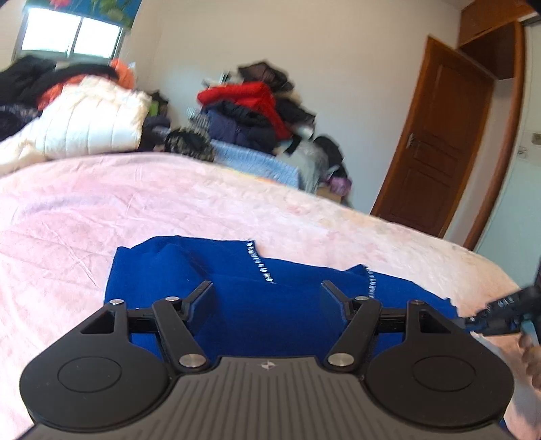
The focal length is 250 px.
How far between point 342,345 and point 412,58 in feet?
8.498

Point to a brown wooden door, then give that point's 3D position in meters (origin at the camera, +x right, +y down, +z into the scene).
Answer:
(436,152), at (1.583, -0.676, 1.924)

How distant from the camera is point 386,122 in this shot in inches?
76.90

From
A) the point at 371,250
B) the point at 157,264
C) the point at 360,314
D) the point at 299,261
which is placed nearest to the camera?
the point at 360,314

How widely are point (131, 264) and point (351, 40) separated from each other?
242.0cm

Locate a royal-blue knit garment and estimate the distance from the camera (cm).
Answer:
(237, 288), 23.7 cm

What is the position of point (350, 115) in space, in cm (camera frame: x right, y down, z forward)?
(72.0, -95.6, 199.3)

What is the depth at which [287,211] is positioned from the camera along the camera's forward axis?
0.457 m

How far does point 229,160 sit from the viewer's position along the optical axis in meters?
0.827

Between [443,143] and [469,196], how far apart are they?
0.597m

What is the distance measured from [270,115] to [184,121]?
1.167 m

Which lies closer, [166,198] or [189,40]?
[166,198]

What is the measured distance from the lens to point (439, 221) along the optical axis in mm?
2136

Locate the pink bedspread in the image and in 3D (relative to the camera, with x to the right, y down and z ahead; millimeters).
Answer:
(101,210), at (-220, -19, 284)

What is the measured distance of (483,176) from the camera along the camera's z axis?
5.729ft

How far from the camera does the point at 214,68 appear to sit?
2.031 meters

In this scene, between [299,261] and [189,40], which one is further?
[189,40]

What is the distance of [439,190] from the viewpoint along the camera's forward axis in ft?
6.684

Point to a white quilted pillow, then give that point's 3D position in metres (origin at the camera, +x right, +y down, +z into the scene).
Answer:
(91,125), at (-0.389, -0.219, 0.430)

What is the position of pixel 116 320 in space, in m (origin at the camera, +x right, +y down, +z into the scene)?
(-0.054, 0.034, 0.075)

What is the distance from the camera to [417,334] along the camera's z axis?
0.065m
